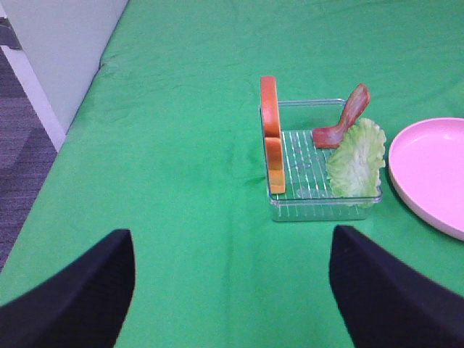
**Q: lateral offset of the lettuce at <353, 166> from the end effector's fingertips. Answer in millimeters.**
Right by 172 millimeters

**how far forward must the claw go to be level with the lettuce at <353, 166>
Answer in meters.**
About 0.35 meters

